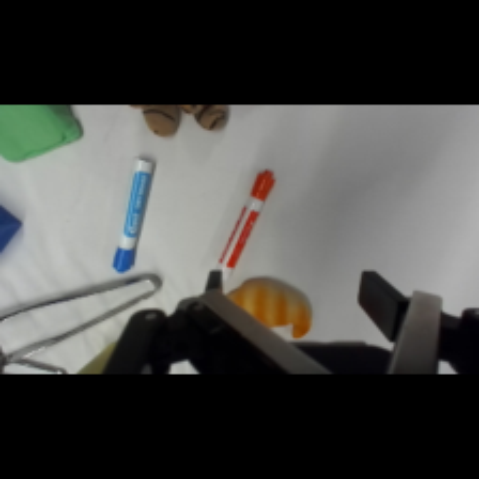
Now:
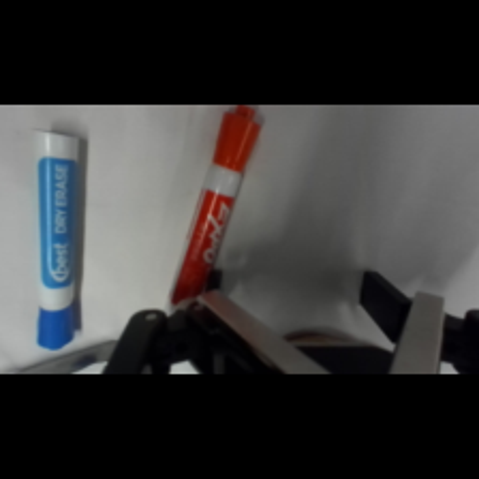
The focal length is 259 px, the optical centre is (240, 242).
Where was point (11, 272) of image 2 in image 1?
[103, 228]
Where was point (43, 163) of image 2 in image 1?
[136, 174]
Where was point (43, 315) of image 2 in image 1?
[119, 250]
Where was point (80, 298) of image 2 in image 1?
[137, 246]
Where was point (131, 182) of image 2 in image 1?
[174, 187]
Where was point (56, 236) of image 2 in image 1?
[135, 210]
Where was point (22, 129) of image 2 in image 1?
[124, 156]
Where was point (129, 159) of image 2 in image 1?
[174, 175]
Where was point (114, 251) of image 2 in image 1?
[159, 221]
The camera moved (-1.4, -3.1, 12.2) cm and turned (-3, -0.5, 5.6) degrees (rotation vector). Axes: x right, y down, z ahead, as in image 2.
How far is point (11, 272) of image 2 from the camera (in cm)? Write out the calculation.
Match in image 1: (103, 228)
Lens distortion: small
Corrected for the turn = (103, 228) rotated by (3, 0.5, -5.6) degrees = (104, 228)
Shift in x = 104 - 11 = 93 px
Pixels from centre = 104 - 240 = -136 px
Depth = (focal length × move right - pixels from centre × move ahead) / shift = (259 × (-1.4) - (-136) × 12.2) / 93 = (-362.6 - (-1659.2)) / 93 = 1296.6 / 93 = 13.9 cm
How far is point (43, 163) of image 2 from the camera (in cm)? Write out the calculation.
Match in image 1: (136, 174)
Lens distortion: small
Corrected for the turn = (136, 174) rotated by (3, 0.5, -5.6) degrees = (130, 170)
Shift in x = 130 - 43 = 87 px
Pixels from centre = 130 - 240 = -110 px
Depth = (focal length × move right - pixels from centre × move ahead) / shift = (259 × (-1.4) - (-110) × 12.2) / 87 = (-362.6 - (-1342)) / 87 = 979.4 / 87 = 11.3 cm
